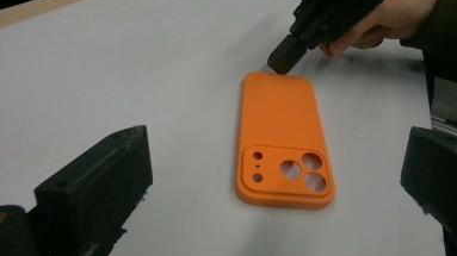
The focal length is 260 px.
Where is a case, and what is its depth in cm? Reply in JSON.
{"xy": [281, 136], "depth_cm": 22.4}
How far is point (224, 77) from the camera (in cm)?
29.2
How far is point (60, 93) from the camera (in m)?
0.245
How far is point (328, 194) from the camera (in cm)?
18.9
